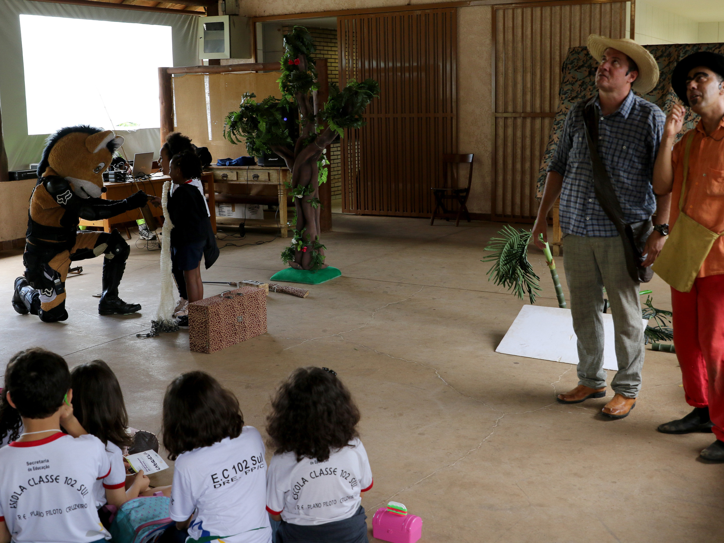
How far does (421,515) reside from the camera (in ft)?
9.46

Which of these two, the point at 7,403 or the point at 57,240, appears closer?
the point at 7,403

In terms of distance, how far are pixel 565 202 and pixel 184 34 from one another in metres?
9.67

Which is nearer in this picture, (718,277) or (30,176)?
(718,277)

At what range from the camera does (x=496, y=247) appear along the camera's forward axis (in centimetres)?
540

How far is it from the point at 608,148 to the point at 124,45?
9307 mm

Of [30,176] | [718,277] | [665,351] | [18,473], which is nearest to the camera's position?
[18,473]

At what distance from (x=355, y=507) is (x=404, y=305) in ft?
12.6

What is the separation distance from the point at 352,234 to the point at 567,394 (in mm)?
6079

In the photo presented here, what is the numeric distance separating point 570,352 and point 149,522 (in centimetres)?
302

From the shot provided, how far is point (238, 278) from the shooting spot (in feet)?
23.8

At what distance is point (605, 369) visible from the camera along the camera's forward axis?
14.7 ft

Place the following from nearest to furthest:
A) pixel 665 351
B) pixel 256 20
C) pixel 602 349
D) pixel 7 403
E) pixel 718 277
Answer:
1. pixel 7 403
2. pixel 718 277
3. pixel 602 349
4. pixel 665 351
5. pixel 256 20

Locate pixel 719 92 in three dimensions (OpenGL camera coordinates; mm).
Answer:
(1471, 735, -3055)

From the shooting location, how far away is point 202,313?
4949 millimetres

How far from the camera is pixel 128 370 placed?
4696mm

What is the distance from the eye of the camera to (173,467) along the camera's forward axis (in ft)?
11.5

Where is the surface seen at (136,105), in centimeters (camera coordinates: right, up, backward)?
(-341, 251, -1144)

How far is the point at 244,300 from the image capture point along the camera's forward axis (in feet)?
17.0

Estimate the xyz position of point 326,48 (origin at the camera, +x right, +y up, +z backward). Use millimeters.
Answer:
(-626, 3979, -13391)

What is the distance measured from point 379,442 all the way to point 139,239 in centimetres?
712

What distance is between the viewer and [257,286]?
223 inches

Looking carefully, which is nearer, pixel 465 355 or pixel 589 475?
pixel 589 475
